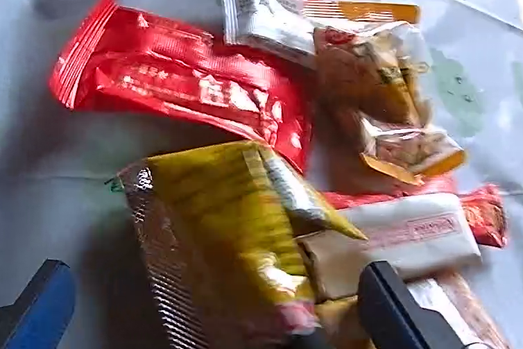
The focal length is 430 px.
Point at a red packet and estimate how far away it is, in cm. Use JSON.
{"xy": [127, 58], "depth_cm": 17.0}
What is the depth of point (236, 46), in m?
0.191
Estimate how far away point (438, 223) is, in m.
0.159
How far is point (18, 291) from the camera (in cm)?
13.6
